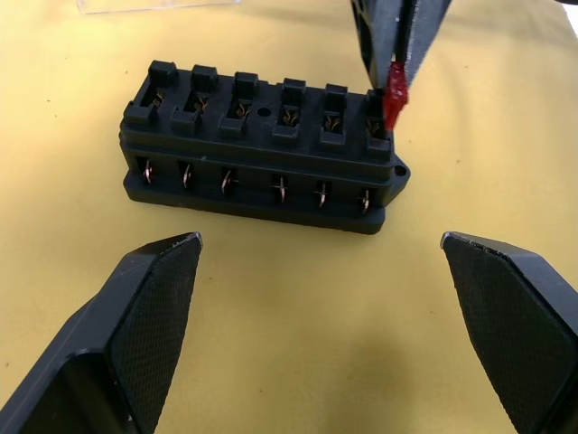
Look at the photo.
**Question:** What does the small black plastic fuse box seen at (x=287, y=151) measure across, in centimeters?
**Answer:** It measures about 5.1 centimeters.

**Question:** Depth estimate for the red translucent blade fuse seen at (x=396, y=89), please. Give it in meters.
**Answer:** Looks like 0.106 meters.

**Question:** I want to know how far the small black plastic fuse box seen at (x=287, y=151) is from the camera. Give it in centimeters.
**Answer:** The camera is 11.8 centimeters from the small black plastic fuse box seen at (x=287, y=151).

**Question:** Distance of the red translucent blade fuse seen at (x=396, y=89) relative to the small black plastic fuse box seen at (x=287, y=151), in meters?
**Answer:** Straight line: 0.038 meters.

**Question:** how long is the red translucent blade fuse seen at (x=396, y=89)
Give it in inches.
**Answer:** 0.7 inches end to end.

